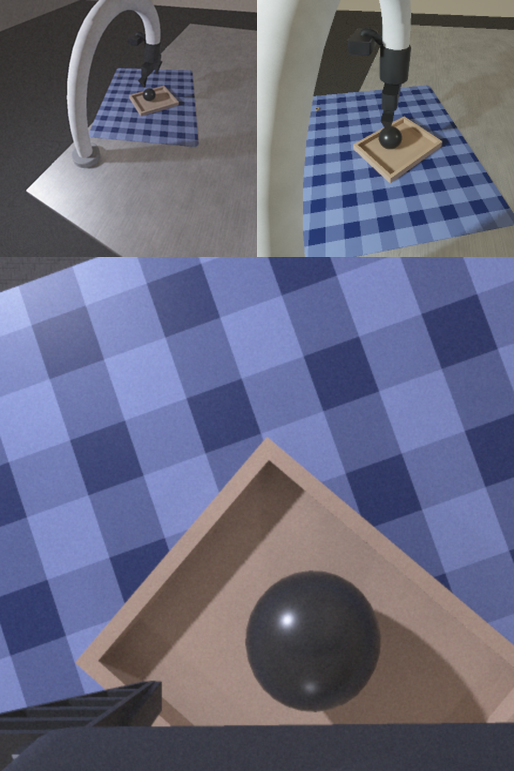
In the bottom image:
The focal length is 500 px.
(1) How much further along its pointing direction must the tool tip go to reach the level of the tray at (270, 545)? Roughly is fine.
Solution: 4 inches
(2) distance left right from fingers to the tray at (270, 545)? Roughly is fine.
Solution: left: 1 inch
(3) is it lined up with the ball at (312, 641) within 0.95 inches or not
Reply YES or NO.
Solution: YES
